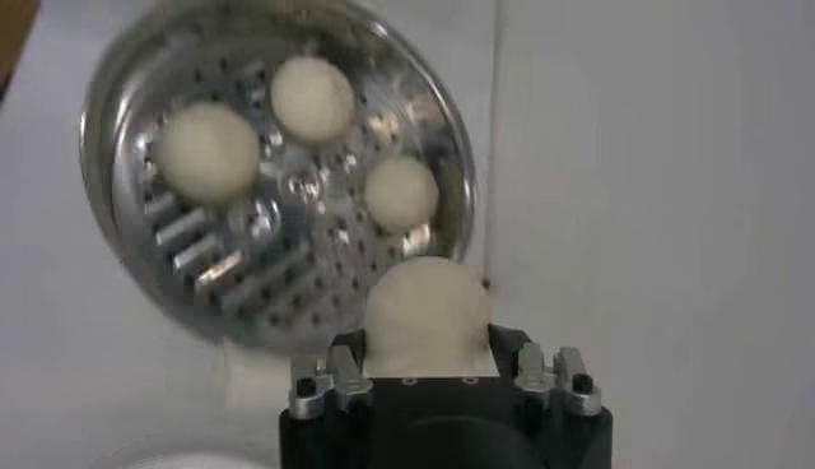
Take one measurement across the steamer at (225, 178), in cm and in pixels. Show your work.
True span ~ 29.8 cm
Edges: (83, 178), (475, 178)
Span in the image = 475 - 83 = 392 px
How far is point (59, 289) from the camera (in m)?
0.409
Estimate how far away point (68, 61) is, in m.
0.451
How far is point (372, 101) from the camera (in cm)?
42.8
